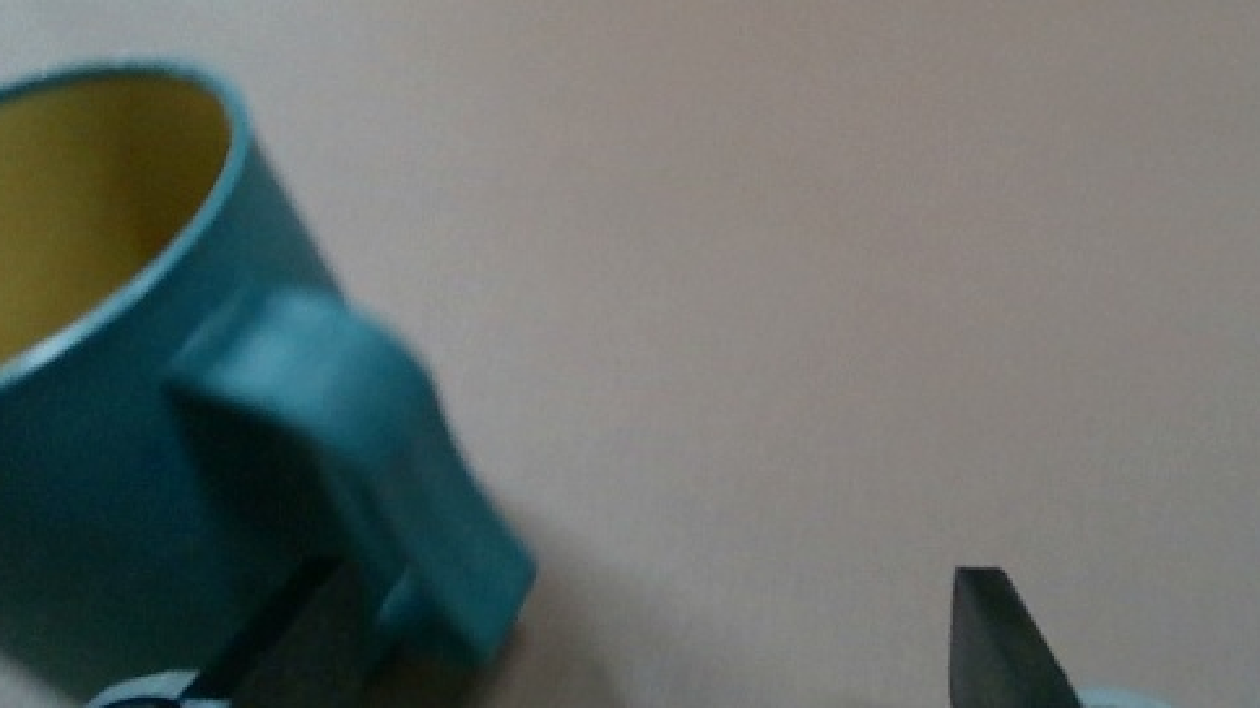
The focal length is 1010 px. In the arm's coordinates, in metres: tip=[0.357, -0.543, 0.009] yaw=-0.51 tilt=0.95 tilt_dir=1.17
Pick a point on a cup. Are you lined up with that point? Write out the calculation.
Cup: pixel (37, 360)
Spot straight below the gripper: (677, 667)
Offset right in the picture ≈ -0.057 m
Offset up in the picture ≈ -0.003 m
Picture right, in the arm's axes = (cos(yaw), sin(yaw)) = (cos(-0.51), sin(-0.51)) = (0.873, -0.488)
Picture up, in the arm's axes = (-sin(yaw), cos(yaw)) = (0.488, 0.873)
Move = offset right × picture right + offset up × picture up = -0.057 × (0.873, -0.488) + (-0.003) × (0.488, 0.873) = (-0.051, 0.025) m
New position = tip + move = (0.357, -0.543) + (-0.051, 0.025) = (0.306, -0.518) m
Distance to move = √((-0.051)² + 0.025²) = 0.057 m
Lined up (within 0.02 m)? 0.057 ≥ 0.02, so no
